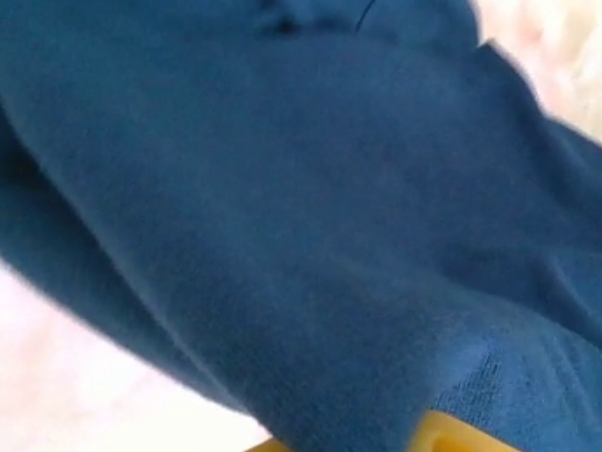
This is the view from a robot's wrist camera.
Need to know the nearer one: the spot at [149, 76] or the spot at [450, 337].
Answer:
The spot at [450, 337].
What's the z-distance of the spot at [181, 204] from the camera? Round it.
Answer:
About 11 cm.
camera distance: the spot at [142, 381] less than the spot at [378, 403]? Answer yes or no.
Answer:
No.
